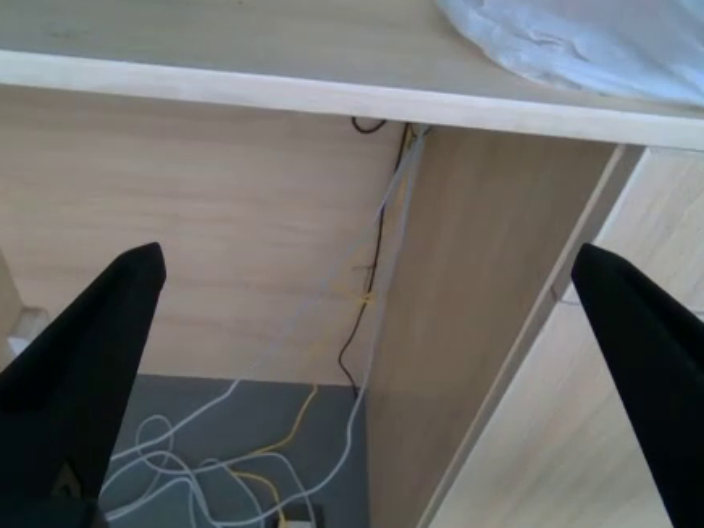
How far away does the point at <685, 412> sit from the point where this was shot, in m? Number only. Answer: 0.092
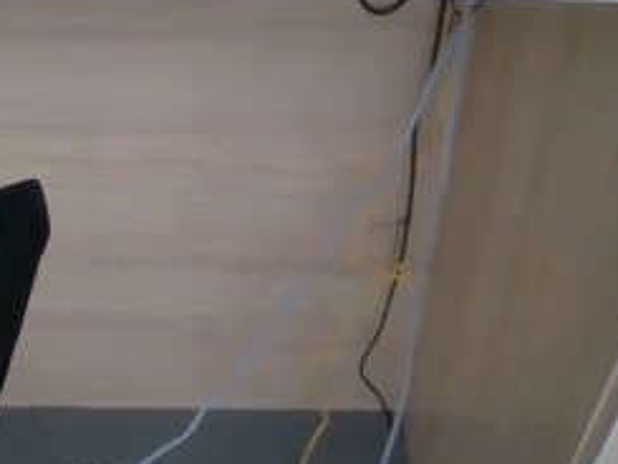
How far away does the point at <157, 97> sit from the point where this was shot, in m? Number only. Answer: 0.909
